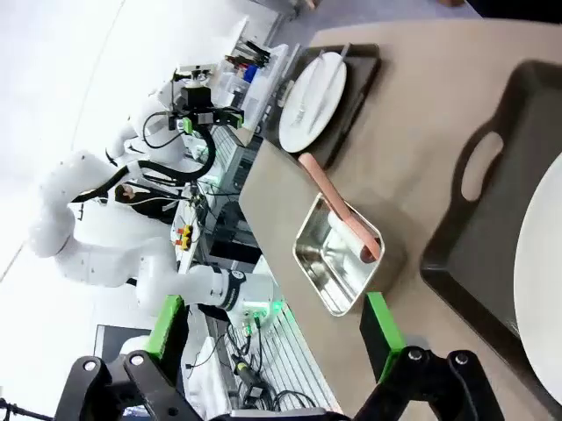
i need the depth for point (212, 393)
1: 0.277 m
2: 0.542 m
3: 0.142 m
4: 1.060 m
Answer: 4
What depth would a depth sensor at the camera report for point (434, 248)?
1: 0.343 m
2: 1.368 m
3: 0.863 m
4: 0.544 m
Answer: 1
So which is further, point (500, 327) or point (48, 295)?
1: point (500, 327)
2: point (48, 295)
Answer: 2
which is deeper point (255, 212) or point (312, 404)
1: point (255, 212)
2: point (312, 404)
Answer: 1
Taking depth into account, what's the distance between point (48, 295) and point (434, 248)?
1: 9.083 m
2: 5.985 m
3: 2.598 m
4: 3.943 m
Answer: 4
